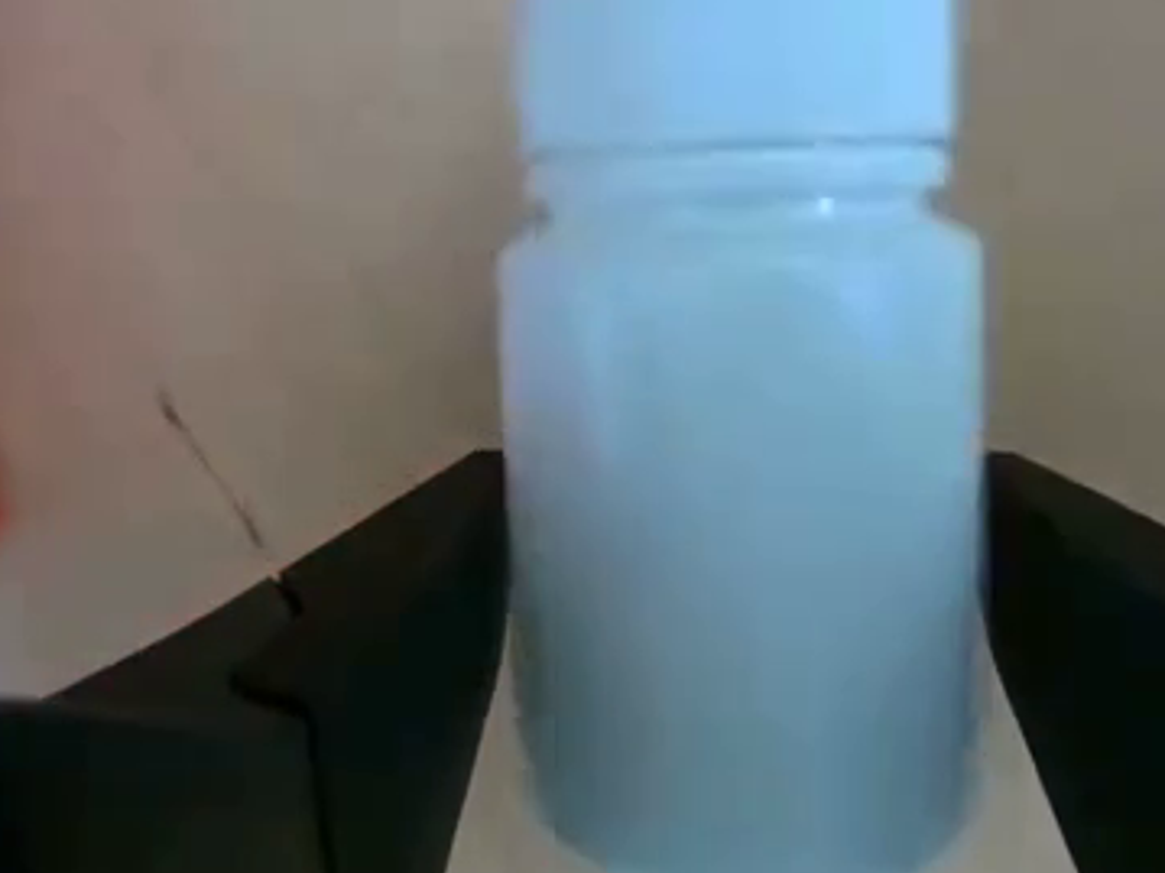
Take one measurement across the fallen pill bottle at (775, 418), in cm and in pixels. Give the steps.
Physical span ≈ 4.1 cm
Edges: (506, 423), (986, 415)
Span in pixels = sqrt((986 - 506)^2 + (423 - 415)^2) = 480 px
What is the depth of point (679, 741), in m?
0.084
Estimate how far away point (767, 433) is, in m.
0.080
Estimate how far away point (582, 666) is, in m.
0.087
